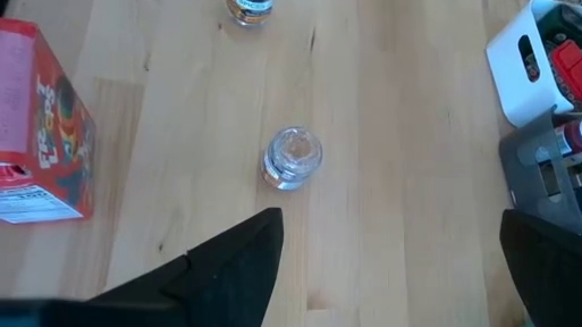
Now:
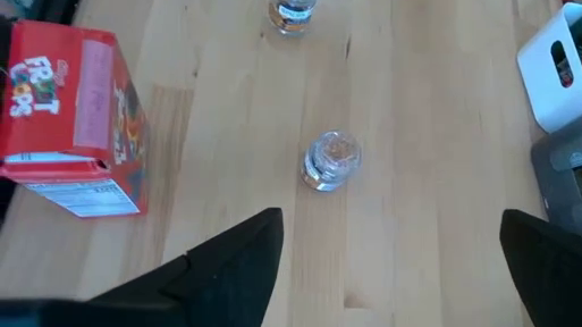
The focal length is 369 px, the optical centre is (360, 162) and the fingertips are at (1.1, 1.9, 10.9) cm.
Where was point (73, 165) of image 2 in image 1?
out of view
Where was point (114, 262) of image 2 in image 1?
[53, 269]
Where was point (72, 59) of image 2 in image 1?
out of view
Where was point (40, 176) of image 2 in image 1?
out of view
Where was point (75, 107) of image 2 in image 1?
out of view
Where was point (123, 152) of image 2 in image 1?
[53, 154]
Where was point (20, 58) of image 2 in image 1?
out of view
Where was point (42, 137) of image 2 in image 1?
out of view
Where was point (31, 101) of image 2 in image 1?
out of view
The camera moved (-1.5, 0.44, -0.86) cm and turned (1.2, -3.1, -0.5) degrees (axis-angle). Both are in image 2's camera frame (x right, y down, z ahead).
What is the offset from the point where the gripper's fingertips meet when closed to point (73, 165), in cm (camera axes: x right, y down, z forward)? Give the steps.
Same point in image 1: out of view, so can't triangulate
Depth ≈ 16.2 cm
Right of the camera ≈ -12.8 cm
Down from the camera ≈ 0.1 cm
From the fingertips = (right, down, depth) − fingertips = (-12.8, 0.1, 16.2) − (1.1, 1.9, 10.9) = (-13.9, -1.8, 5.3) cm
Between the fingers? no
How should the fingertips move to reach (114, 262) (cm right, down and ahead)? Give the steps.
Same point in image 1: (53, 269)
Lens distortion: small
Without the rotation = (53, 269) rotated by (-1.2, 3.1, 0.5) degrees = (83, 270)
Disparity in x = 83 − 114 = -31 px
Pixels from centre = 83 − 360 = -277 px
Depth = (focal length × move right − pixels from centre × move ahead) ÷ disparity = (369 × (-1.5) − (-277) × (-0.86)) ÷ (-31) = (-553.5 − 238.22) ÷ (-31) = -791.72 ÷ (-31) = 25.5 cm
Right of the camera ≈ -17.2 cm
Down from the camera ≈ 7.0 cm
From the fingertips = (right, down, depth) − fingertips = (-17.2, 7.0, 25.5) − (1.1, 1.9, 10.9) = (-18.3, 5.1, 14.6) cm
Between the fingers? no
